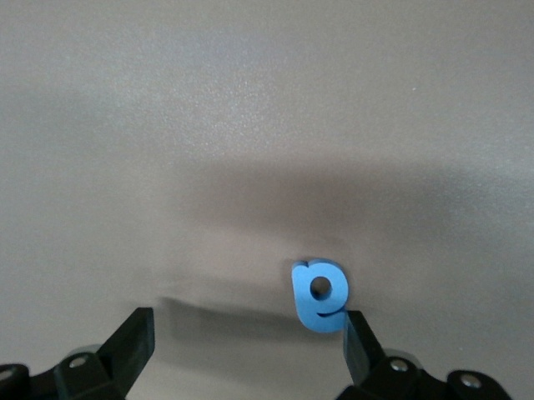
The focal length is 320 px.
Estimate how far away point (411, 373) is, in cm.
10.0
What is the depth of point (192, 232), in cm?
15.1
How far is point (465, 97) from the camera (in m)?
0.132
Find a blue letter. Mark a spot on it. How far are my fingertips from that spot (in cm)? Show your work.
Where the fingertips would meet: pixel (249, 325), depth ≈ 16.4 cm
Blue letter: pixel (319, 312), depth ≈ 14.5 cm
Forward = object depth - fingertip depth = 14.5 - 16.4 = -1.9 cm
Right of the fingertips ≈ 3.3 cm
Down from the fingertips ≈ -1.3 cm
Total distance = √(forward² + right² + down²) = √((-1.9)² + 3.3² + (-1.3)²) = 4.0 cm
